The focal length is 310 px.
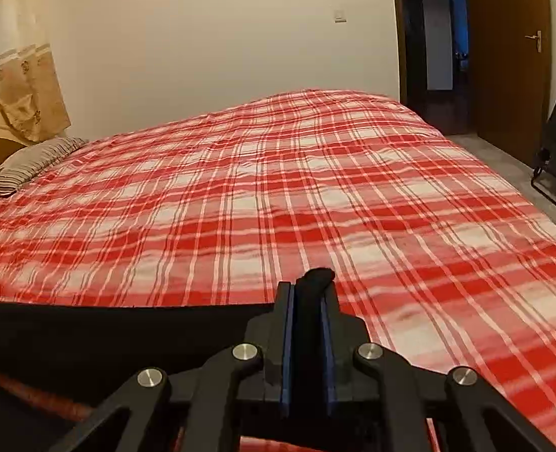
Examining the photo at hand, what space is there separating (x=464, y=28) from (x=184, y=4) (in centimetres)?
356.2

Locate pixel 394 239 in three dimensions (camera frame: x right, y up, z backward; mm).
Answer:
(163, -21, -415)

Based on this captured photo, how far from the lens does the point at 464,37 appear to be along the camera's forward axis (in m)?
3.032

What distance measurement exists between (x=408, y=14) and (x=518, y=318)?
393.8 cm

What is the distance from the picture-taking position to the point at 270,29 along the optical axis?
1863mm

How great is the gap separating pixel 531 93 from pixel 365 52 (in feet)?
4.241

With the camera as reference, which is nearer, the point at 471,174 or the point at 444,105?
the point at 471,174

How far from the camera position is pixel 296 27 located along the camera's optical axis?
1.869 m

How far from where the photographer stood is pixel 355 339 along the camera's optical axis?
0.282 feet

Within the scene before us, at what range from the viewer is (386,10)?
5.858ft

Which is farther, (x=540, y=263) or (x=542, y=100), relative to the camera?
(x=542, y=100)

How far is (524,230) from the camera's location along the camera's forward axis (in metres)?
0.366

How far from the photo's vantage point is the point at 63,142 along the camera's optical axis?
1.324 m

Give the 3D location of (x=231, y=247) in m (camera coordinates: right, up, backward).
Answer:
(-0.071, -0.033, -0.471)

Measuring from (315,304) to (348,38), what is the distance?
91.72 inches

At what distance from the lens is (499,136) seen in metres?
2.011

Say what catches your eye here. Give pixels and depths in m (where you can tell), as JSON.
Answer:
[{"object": "pants", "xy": [87, 326]}, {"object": "open brown door", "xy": [506, 23], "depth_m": 1.457}]

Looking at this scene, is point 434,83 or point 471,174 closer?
point 471,174
